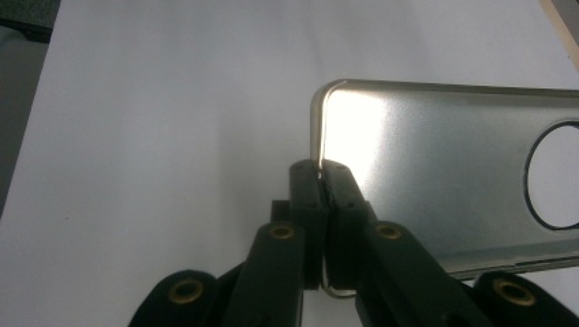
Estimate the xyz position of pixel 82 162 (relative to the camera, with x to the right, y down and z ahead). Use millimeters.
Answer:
(-98, 0, 139)

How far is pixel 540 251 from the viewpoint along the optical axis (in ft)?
0.414

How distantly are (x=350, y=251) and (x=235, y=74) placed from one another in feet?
0.480

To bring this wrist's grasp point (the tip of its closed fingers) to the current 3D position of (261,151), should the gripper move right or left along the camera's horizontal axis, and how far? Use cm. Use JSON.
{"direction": "left", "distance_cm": 2.5}

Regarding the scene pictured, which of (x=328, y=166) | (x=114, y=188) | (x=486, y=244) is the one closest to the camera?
(x=328, y=166)

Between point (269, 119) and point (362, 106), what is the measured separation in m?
0.095

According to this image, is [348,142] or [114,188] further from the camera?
[114,188]

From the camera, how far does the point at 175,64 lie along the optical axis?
17.6 centimetres

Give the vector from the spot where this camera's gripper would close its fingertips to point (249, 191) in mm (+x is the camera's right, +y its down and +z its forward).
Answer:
(-30, 8, 47)

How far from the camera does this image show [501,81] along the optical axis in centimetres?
28.6

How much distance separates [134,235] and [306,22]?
18.9cm

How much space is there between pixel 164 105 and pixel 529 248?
18.7cm

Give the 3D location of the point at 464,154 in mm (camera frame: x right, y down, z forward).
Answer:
(62, -3, 105)

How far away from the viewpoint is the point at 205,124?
0.548 ft

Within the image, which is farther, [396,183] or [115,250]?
[115,250]

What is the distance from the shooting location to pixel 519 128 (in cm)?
10.8

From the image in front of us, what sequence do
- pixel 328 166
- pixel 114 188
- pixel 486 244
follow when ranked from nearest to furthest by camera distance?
pixel 328 166
pixel 486 244
pixel 114 188

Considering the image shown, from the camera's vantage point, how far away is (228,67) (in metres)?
0.187

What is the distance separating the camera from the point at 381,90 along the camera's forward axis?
9.4 centimetres

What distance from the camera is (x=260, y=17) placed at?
214mm

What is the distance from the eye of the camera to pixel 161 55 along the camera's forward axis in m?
0.175

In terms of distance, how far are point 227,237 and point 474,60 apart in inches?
11.23

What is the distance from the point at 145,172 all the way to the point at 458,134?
13.8cm

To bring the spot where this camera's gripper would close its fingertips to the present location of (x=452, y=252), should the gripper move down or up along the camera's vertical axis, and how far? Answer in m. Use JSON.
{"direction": "down", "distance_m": 0.028}

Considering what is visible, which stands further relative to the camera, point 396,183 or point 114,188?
point 114,188

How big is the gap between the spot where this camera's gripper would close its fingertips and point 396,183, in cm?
3.0

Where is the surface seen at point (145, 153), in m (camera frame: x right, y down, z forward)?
(-0.073, -0.005, 0.151)
